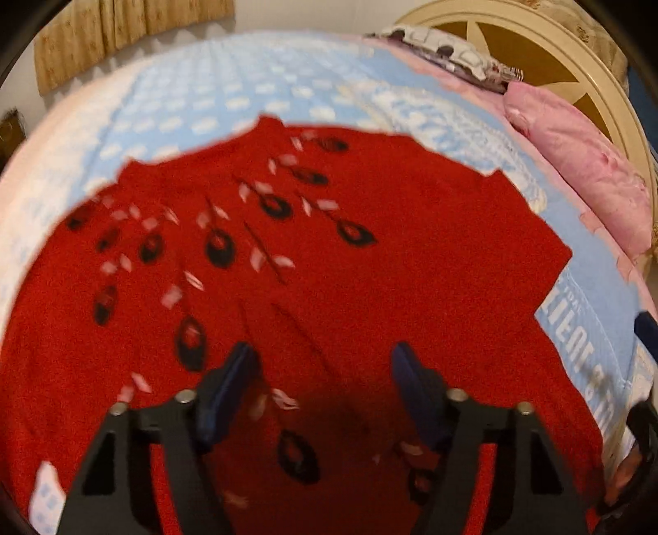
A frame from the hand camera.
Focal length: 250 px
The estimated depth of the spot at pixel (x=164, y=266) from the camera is 13.6cm.
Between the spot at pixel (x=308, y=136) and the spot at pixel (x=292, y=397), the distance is 21.3cm.
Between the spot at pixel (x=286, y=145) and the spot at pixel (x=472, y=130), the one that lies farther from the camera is the spot at pixel (x=472, y=130).
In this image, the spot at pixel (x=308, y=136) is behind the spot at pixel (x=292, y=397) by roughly 9.9cm.
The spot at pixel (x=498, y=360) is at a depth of 12.0cm.
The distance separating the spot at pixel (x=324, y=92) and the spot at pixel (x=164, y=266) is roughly 30.3cm.
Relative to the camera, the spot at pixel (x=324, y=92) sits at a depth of 27.6cm.
